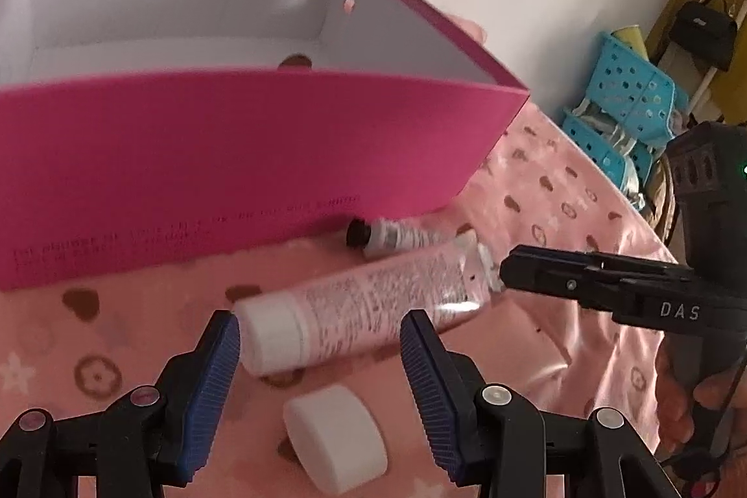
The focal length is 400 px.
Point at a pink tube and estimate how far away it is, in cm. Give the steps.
Position in the image: (371, 305)
Endpoints: (356, 268), (380, 348)
Span in the image = √((380 - 356)² + (348 - 268)²) = 84 px
True span ≈ 3.8 cm
Distance = focal length × true span / span in the image = 400 × 3.8 / 84 = 18.1 cm
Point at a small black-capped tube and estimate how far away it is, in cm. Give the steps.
Position in the image: (399, 237)
Endpoints: (345, 238), (439, 242)
Span in the image = √((439 - 345)² + (242 - 238)²) = 94 px
True span ≈ 5.5 cm
Distance = focal length × true span / span in the image = 400 × 5.5 / 94 = 23.4 cm
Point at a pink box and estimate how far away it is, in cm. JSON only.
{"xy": [214, 156], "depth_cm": 14.7}
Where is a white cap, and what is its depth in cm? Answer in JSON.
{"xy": [334, 439], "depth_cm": 12.3}
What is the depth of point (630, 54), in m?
0.62
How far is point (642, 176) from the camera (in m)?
0.85
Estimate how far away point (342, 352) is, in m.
0.16
